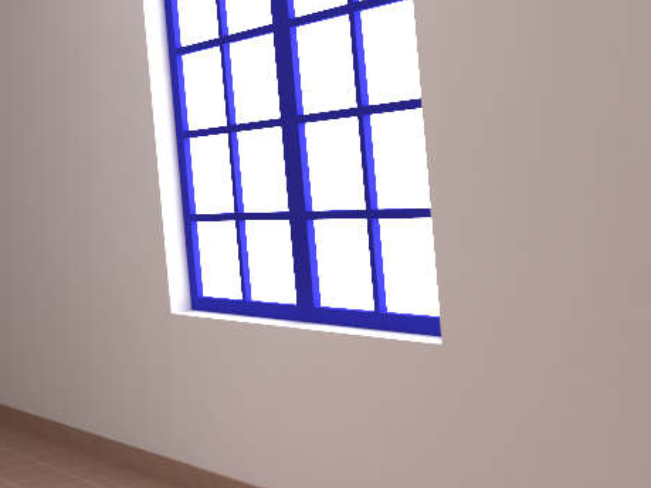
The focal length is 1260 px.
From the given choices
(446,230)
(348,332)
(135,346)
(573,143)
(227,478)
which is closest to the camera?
(573,143)

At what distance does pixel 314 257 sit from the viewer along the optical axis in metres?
4.42

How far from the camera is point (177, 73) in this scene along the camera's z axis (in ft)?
16.6

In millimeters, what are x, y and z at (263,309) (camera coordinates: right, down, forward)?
(-233, 244, 4707)

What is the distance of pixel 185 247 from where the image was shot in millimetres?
5152

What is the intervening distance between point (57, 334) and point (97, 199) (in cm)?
89

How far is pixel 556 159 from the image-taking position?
127 inches

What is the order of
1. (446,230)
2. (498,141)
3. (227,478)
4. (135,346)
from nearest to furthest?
1. (498,141)
2. (446,230)
3. (227,478)
4. (135,346)

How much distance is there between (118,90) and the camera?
209 inches

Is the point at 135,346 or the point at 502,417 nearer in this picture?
the point at 502,417

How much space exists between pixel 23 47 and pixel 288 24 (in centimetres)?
224

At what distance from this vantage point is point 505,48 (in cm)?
334

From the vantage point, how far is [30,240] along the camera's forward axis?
20.7 ft

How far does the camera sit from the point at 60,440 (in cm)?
623

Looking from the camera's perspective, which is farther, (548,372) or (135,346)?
(135,346)

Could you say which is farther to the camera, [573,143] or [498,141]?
[498,141]

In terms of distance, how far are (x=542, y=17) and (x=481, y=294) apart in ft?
2.62

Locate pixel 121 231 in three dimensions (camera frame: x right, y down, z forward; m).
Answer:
(-0.88, -0.05, 5.43)

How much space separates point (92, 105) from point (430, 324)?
229 cm

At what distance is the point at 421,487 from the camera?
386 centimetres

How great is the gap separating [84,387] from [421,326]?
8.21 ft

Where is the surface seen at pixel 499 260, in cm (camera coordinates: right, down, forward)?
(48, 4, 345)

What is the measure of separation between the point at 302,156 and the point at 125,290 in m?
1.42
